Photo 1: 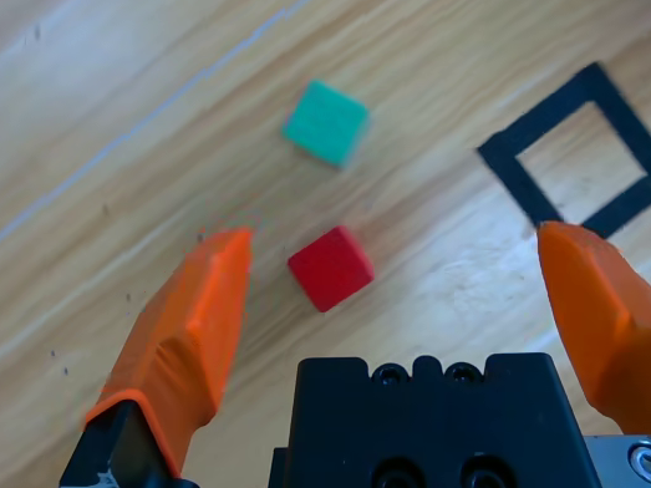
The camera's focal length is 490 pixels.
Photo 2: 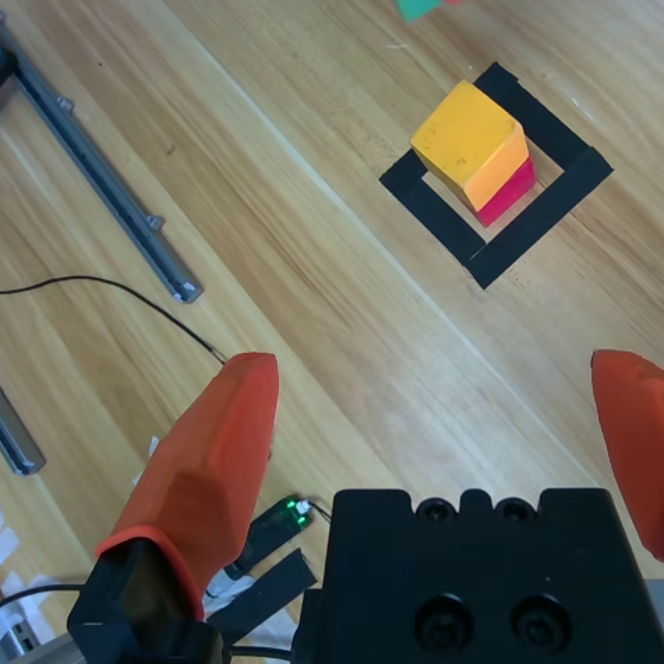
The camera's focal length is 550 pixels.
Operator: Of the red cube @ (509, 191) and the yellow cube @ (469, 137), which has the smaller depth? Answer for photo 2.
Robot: yellow cube
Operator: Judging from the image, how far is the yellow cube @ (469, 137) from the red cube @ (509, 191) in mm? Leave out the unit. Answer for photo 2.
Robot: 57
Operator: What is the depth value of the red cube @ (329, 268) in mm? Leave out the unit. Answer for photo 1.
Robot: 299
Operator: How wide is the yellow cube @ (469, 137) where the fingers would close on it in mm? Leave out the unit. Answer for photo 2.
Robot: 50
